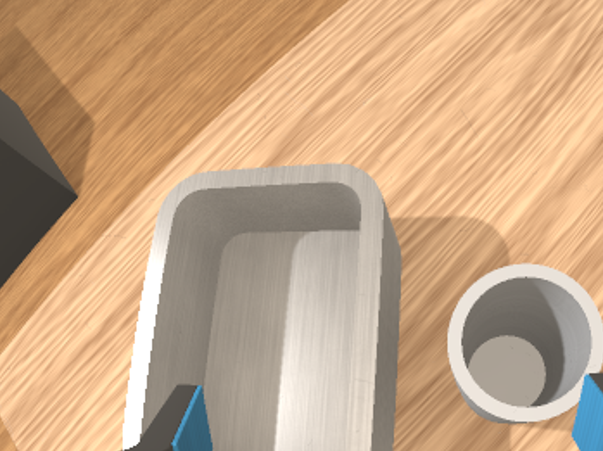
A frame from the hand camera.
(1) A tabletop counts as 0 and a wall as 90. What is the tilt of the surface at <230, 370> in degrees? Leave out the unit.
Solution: 0
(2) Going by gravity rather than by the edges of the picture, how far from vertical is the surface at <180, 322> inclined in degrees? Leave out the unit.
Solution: 0
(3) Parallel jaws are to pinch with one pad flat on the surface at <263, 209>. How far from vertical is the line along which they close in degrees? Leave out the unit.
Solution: 90
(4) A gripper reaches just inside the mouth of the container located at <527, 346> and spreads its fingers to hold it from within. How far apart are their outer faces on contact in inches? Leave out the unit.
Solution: 1.6
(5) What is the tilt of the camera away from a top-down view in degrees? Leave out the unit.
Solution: 29
